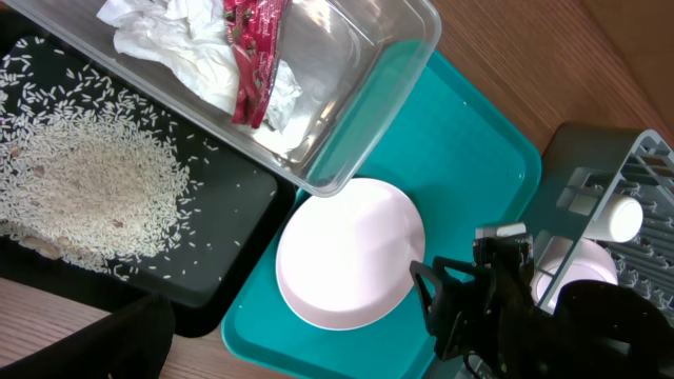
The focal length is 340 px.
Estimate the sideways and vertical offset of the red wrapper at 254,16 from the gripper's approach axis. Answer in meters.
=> Left 0.070 meters, up 0.078 meters.
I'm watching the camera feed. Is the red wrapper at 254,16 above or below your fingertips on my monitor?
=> Above.
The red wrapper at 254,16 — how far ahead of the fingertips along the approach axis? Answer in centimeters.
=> 24.8 centimeters.
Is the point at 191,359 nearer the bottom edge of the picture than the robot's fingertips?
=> Yes.
